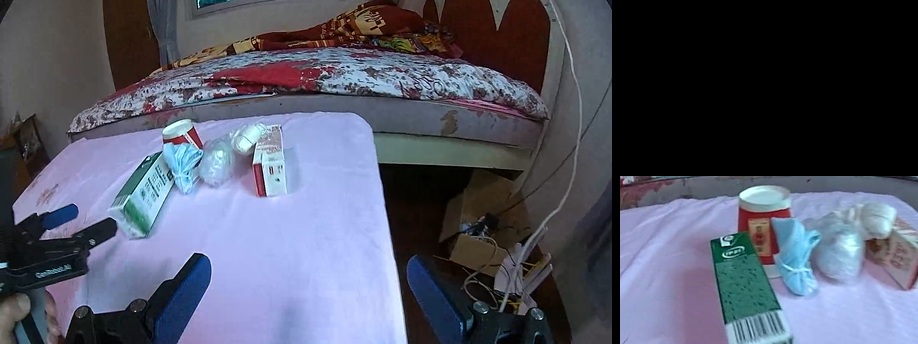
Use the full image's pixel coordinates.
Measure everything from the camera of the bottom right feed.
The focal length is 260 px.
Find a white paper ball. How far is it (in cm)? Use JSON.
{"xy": [876, 220], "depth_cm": 24.5}
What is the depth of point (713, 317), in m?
0.230
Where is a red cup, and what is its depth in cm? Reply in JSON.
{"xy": [761, 215], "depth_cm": 23.8}
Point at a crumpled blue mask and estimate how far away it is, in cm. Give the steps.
Position in the image: (795, 260)
Edges: (795, 218), (801, 296)
Apparent size = sqrt((801 - 795)**2 + (296 - 218)**2) = 78 px
True size ~ 7.3 cm
Depth = focal length * true size / apparent size = 260 * 7.3 / 78 = 24.3 cm
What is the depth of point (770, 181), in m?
0.489
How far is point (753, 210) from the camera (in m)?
0.236
